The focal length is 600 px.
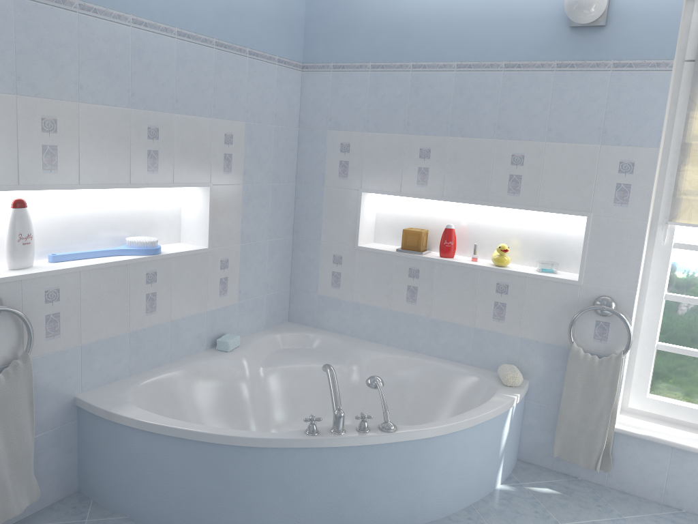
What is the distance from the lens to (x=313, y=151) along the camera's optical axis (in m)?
3.65

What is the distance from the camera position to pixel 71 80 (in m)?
2.34

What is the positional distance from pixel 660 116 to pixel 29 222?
2.72 meters

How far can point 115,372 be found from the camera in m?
2.75

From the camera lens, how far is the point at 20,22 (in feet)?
7.02

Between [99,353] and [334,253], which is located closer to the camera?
[99,353]

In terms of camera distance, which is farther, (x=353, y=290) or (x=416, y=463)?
(x=353, y=290)

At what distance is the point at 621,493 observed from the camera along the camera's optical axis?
9.74 feet

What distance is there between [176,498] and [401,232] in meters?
1.93

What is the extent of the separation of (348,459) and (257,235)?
152cm

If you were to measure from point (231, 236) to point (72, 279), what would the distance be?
97 cm

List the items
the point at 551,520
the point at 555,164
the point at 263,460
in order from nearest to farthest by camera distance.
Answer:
the point at 263,460 < the point at 551,520 < the point at 555,164

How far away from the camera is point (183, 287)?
3.03 m

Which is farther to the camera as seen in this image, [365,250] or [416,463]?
[365,250]

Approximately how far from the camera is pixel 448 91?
3.19 metres

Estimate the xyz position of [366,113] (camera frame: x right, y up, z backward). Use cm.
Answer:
(10, 84, -344)

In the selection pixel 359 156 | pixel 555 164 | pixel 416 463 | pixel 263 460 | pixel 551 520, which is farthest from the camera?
pixel 359 156

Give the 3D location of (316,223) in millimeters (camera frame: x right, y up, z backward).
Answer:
(-198, 236, -3700)

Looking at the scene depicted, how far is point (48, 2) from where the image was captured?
2.22 metres

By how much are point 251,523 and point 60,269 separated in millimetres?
1266

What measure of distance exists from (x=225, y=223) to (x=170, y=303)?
53 cm

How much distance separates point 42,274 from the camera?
7.73 feet

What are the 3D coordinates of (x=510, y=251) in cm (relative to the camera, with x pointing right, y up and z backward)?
(88, 6, -332)
